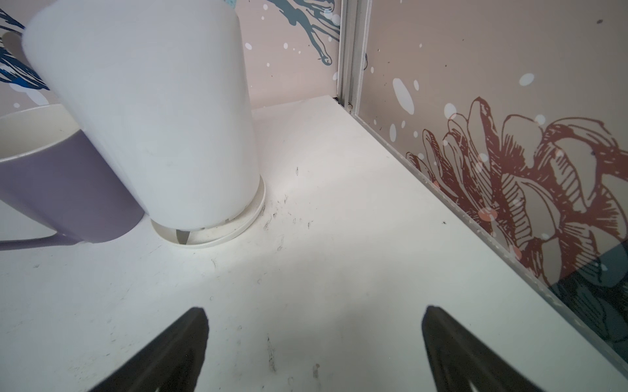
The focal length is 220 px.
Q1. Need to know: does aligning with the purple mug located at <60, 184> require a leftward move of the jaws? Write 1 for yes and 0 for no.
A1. 1

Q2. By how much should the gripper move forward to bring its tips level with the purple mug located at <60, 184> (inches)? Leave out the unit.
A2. 4

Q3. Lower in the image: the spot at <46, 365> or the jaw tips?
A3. the spot at <46, 365>

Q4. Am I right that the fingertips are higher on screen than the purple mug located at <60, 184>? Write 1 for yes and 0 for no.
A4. 0

